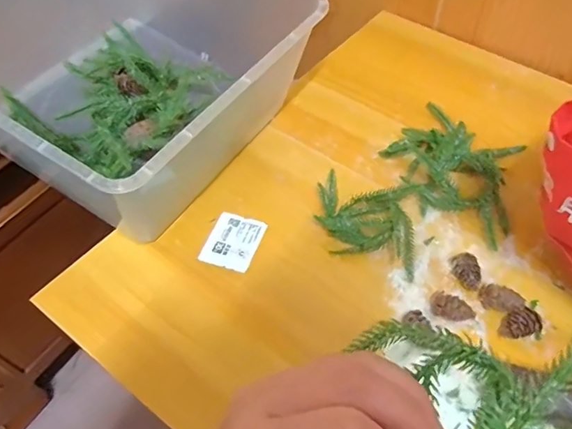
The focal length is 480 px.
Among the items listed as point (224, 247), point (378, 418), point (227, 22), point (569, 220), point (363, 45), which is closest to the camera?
point (378, 418)

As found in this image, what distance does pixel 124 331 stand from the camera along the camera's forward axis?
0.42 m

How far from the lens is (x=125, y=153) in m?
0.44

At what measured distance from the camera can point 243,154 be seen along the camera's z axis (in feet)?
1.75

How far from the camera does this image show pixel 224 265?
454 mm

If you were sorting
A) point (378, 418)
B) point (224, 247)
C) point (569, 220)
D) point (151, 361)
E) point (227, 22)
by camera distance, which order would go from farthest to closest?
point (227, 22), point (224, 247), point (151, 361), point (569, 220), point (378, 418)

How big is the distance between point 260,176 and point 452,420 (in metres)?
0.30

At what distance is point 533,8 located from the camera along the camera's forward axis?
0.58 m

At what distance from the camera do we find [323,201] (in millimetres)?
469

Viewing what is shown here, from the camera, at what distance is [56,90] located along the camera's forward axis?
56.1cm

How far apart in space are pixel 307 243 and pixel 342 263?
0.132ft

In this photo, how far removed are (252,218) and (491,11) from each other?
0.43 meters

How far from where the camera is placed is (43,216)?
693 mm

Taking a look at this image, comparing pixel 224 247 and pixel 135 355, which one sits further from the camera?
pixel 224 247

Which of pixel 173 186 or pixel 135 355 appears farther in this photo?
pixel 173 186

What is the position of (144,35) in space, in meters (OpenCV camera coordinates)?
(-0.190, -0.243, 0.653)

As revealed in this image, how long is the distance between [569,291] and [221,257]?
12.77 inches

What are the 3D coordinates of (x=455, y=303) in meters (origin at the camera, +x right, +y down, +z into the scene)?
(0.145, 0.076, 0.398)

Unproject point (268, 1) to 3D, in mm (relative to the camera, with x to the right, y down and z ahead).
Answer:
(-32, -386, 858)

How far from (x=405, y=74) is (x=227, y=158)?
294 mm

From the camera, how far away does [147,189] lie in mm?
499

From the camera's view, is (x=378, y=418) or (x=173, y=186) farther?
(x=173, y=186)

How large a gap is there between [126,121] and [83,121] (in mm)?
52
